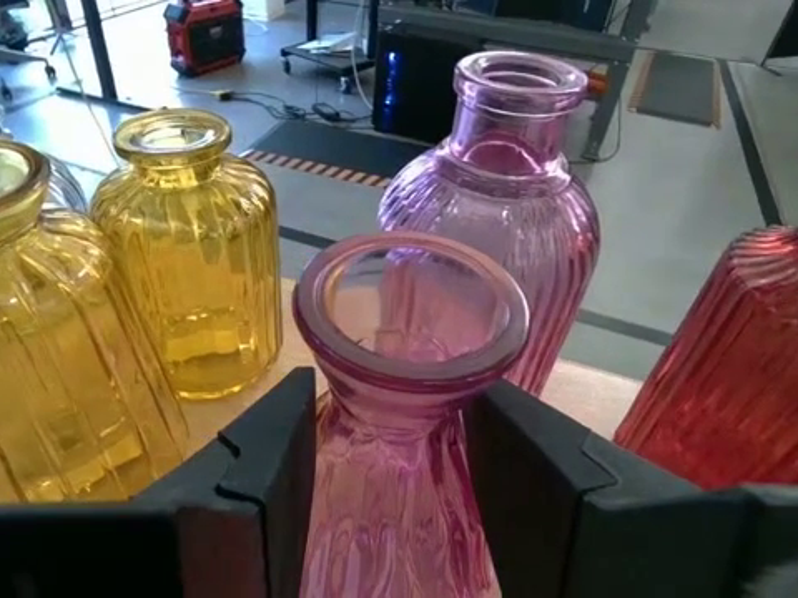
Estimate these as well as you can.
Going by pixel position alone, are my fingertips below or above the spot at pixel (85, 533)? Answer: above
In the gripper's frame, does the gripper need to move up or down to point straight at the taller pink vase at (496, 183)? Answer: up
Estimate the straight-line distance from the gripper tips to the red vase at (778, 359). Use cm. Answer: 9.5 centimeters
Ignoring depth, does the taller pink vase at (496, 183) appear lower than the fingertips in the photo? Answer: no
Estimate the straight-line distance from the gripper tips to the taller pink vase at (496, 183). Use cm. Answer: 5.7 centimeters
